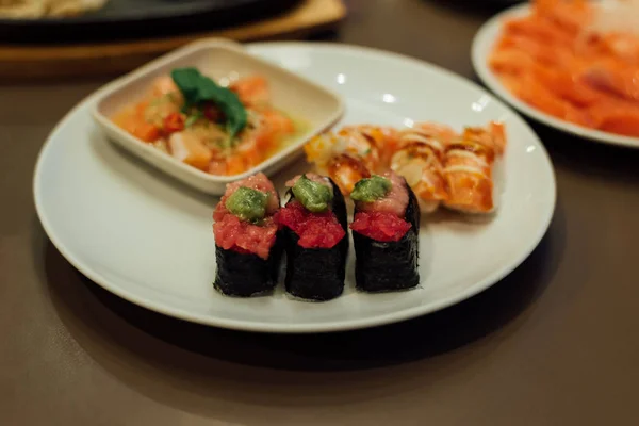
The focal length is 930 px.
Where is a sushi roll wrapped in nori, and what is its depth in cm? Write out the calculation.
Location: (314, 238)
Endpoints: (312, 174), (317, 300)
Size in the image = √((317 - 312)² + (300 - 174)²) = 126 px
True size ≈ 5.5 cm
Depth = focal length × true size / size in the image = 930 × 5.5 / 126 = 40.6 cm
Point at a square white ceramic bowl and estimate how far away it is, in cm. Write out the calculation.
Location: (218, 68)
Endpoints: (93, 111), (342, 104)
Size in the image = √((342 - 93)² + (111 - 104)²) = 249 px
True size ≈ 14.2 cm
Depth = focal length × true size / size in the image = 930 × 14.2 / 249 = 53.0 cm
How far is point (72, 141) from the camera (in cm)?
49.2
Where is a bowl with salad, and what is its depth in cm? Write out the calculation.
Location: (215, 114)
Endpoints: (94, 112), (341, 114)
Size in the image = √((341 - 94)² + (114 - 112)²) = 247 px
True size ≈ 13.5 cm
Depth = focal length × true size / size in the image = 930 × 13.5 / 247 = 50.8 cm
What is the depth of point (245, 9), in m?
0.63
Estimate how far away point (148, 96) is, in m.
0.53
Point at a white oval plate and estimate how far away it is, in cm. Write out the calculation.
Location: (175, 217)
Endpoints: (47, 226), (554, 179)
Size in the image = √((554 - 47)² + (226 - 179)²) = 509 px
True size ≈ 24.7 cm
Depth = focal length × true size / size in the image = 930 × 24.7 / 509 = 45.1 cm
